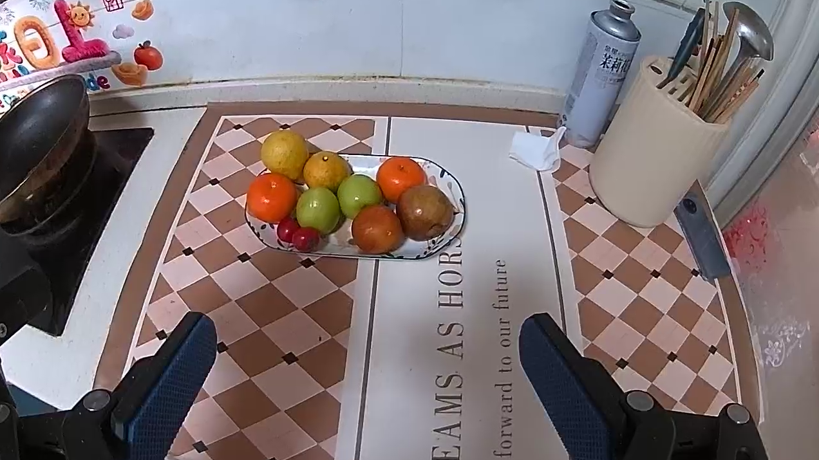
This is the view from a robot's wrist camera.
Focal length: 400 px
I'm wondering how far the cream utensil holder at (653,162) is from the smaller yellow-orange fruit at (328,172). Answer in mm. 407
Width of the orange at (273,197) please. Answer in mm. 61
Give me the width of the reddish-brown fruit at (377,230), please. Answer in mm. 54
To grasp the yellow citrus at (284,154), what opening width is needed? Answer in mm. 61
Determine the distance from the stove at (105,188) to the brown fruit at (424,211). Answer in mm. 510
